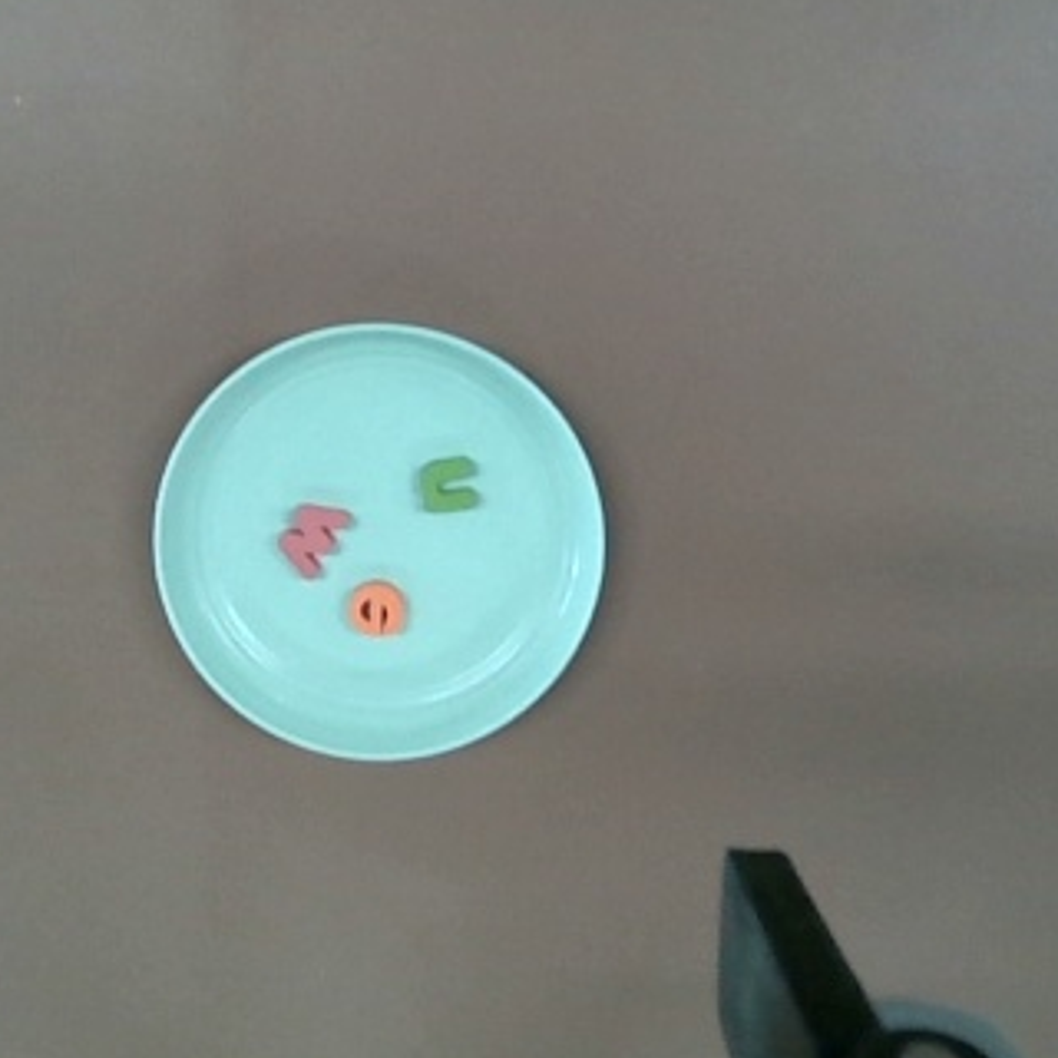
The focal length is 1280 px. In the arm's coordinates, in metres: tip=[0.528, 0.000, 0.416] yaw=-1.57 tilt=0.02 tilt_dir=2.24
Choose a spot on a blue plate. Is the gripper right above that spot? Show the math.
Blue plate: at (391, 424)
Going straight down, the gripper lands at: (424, 424)
Error right in the picture ≈ -0.014 m
Error up in the picture ≈ 0.001 m
Picture right, in the arm's axes = (cos(yaw), sin(yaw)) = (cos(-1.57), sin(-1.57)) = (0.001, -1.000)
Picture up, in the arm's axes = (-sin(yaw), cos(yaw)) = (1.000, 0.001)
Move = error right * picture right + error up * picture up = -0.014 * (0.001, -1.000) + 0.001 * (1.000, 0.001) = (0.001, 0.014) m
Goal = tip + move = (0.528, 0.000) + (0.001, 0.014) = (0.529, 0.014) m
Distance to move = sqrt(0.001^2 + 0.014^2) = 0.014 m
Lined up (within 0.02 m)? 0.014 < 0.02, so yes
